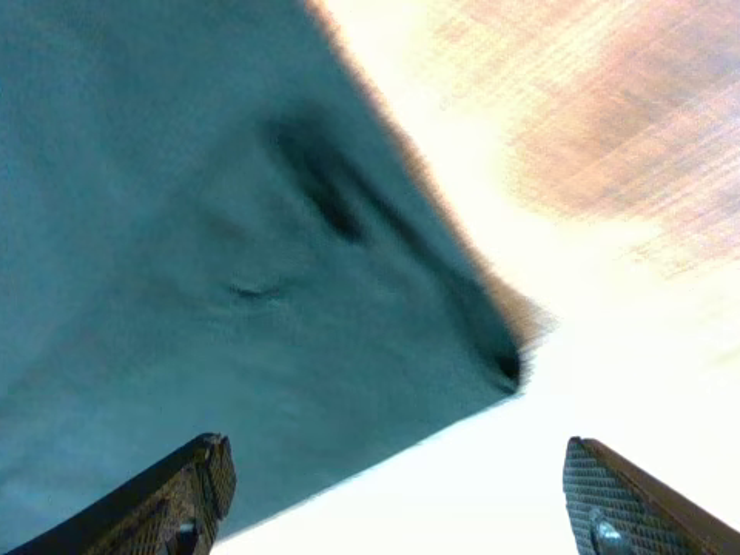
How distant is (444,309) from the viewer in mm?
158

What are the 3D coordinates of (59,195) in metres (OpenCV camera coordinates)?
(-0.120, -0.032, 0.200)

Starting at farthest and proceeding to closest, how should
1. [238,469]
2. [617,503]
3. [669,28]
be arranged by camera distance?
[238,469]
[669,28]
[617,503]

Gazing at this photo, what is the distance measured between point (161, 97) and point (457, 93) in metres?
0.099

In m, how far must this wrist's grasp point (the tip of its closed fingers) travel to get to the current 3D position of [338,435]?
0.107

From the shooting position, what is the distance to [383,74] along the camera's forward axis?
14.0 cm

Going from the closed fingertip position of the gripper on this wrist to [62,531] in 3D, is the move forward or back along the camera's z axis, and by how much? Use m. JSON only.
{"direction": "back", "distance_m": 0.035}

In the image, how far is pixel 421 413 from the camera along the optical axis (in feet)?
0.580

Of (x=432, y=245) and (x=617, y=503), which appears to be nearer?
(x=617, y=503)

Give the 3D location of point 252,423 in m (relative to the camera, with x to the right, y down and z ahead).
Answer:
(-0.049, 0.061, 0.211)

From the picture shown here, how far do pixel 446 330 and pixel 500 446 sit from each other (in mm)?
49

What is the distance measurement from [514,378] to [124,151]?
0.513ft

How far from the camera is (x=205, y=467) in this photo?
3.36 inches

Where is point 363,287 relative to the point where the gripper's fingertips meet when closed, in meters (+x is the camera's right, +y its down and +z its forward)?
(-0.007, -0.031, 0.072)

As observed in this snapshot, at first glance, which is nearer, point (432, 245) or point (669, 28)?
point (669, 28)

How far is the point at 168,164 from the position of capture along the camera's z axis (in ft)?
0.580

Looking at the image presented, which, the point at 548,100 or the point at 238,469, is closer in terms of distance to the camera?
the point at 548,100

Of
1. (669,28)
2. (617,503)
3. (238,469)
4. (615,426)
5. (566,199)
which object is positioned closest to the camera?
(617,503)

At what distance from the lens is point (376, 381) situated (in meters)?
0.178

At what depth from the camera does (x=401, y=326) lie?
0.166m

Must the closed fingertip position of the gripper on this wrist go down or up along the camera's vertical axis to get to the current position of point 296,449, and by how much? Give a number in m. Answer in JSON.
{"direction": "down", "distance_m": 0.036}

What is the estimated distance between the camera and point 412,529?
20.3 centimetres

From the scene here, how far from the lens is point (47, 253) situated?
215 millimetres

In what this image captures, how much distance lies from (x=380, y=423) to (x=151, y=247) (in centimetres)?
10.9

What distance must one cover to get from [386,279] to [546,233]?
0.052 m

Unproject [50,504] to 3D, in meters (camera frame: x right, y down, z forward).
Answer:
(-0.182, 0.130, 0.293)

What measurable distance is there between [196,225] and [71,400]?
0.429 feet
